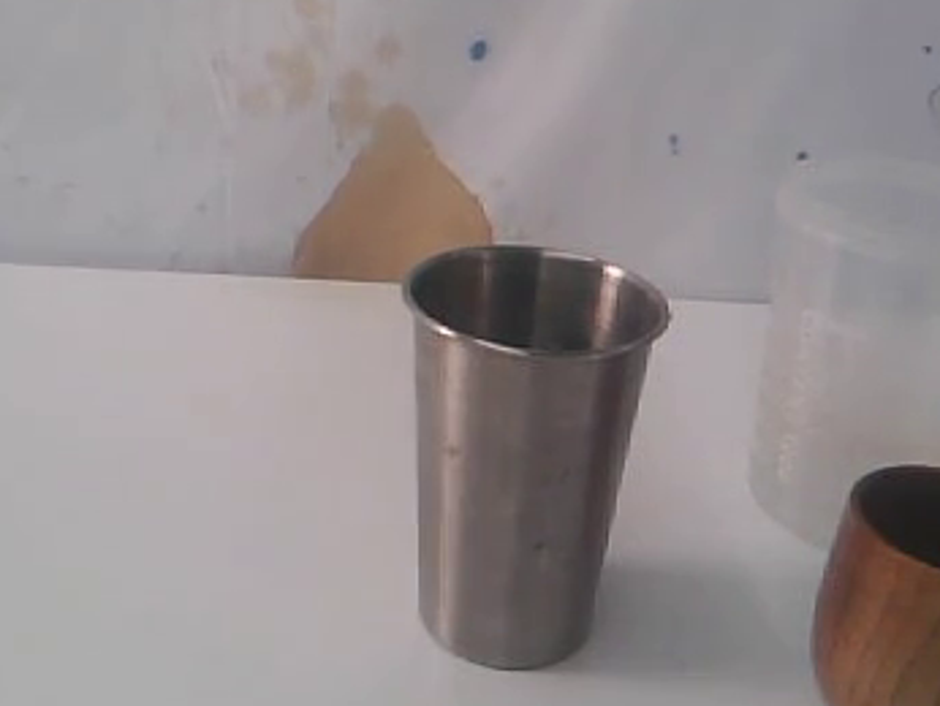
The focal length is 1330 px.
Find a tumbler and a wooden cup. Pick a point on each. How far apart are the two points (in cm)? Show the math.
Tumbler: at (531, 468), depth ≈ 41.4 cm
Wooden cup: at (911, 631), depth ≈ 38.9 cm
Gap across the image ≈ 11.5 cm
Depth gap = 41.4 - 38.9 = 2.5 cm
Total distance = √(gap across the image² + depth gap²) = √(11.5² + 2.5²) = 11.8 cm
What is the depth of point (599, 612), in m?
0.482
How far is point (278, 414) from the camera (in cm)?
60.7
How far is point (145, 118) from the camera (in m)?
0.730
